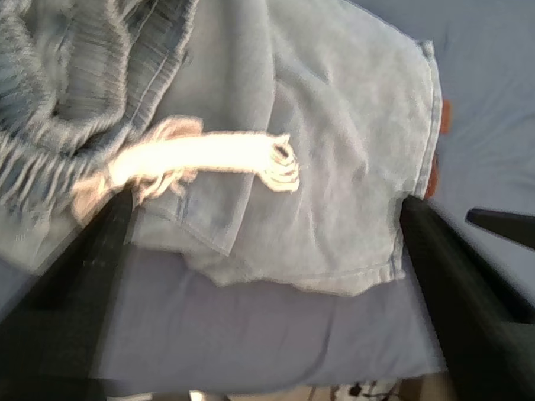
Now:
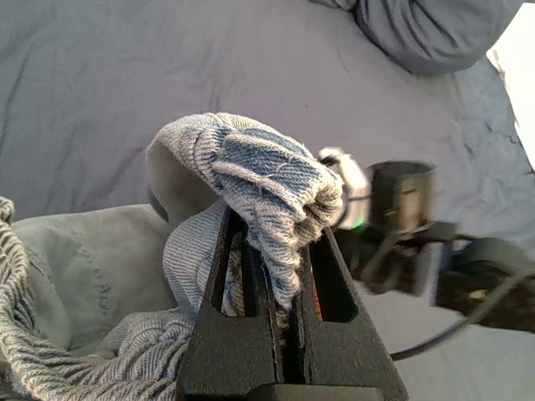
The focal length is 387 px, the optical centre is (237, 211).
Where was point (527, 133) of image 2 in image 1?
out of view
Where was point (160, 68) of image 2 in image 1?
out of view
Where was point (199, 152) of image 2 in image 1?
moved
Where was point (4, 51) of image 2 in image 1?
out of view
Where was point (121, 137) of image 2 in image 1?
out of view
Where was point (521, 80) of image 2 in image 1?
out of view
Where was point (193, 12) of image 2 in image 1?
out of view
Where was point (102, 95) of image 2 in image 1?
out of view
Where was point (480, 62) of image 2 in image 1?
out of view
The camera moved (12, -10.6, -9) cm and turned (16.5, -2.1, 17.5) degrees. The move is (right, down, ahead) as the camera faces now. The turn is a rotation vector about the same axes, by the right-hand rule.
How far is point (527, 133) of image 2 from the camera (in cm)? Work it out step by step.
In image 1: out of view, so can't triangulate
Depth ≈ 114.4 cm
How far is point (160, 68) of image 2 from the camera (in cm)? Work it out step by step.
In image 1: out of view, so can't triangulate
Depth ≈ 55.3 cm
